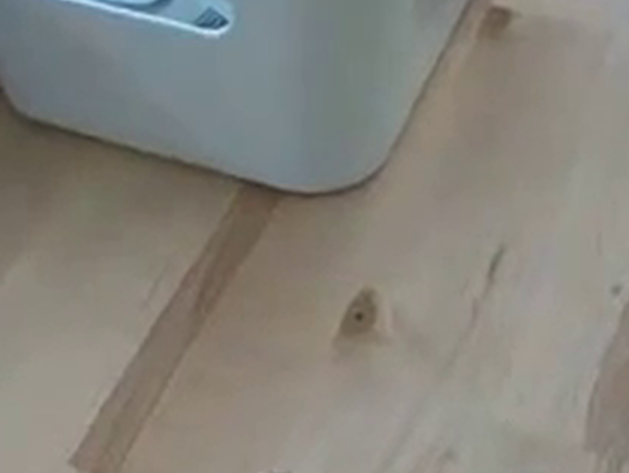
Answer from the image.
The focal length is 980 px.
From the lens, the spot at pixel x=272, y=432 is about 0.247m away.
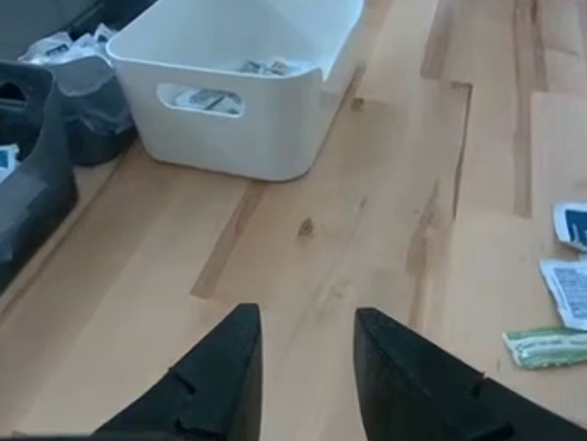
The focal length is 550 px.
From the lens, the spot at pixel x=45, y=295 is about 0.303m away.
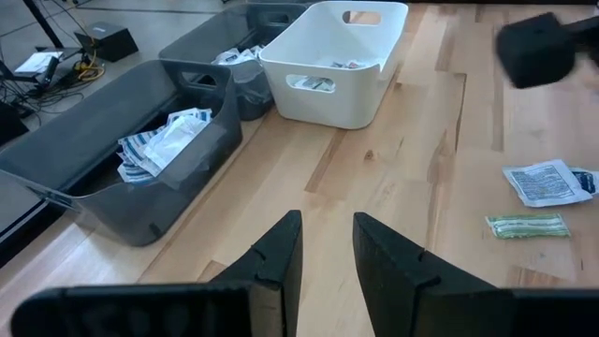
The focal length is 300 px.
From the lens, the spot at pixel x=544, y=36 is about 0.216m away.
